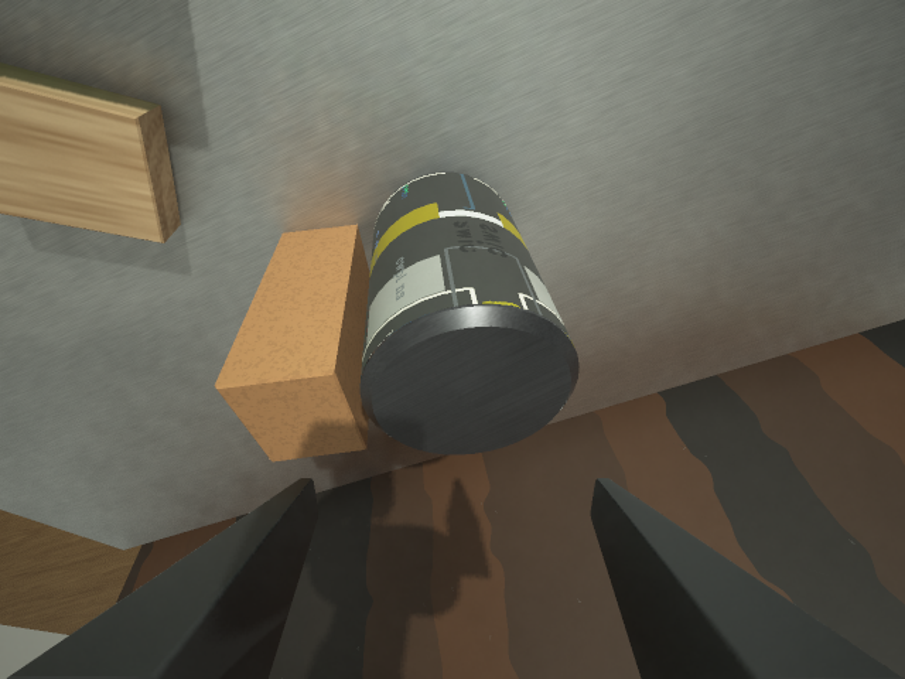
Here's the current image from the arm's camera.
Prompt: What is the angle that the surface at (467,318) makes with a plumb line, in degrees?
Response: Roughly 45°.

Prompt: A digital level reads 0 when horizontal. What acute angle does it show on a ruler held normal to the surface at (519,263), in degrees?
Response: Roughly 1°.

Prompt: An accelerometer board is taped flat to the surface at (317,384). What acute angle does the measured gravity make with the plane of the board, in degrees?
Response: Roughly 89°.

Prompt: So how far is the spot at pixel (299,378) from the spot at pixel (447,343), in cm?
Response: Roughly 5.1cm.

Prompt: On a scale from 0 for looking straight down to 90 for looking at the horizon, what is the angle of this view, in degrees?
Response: Roughly 43°.

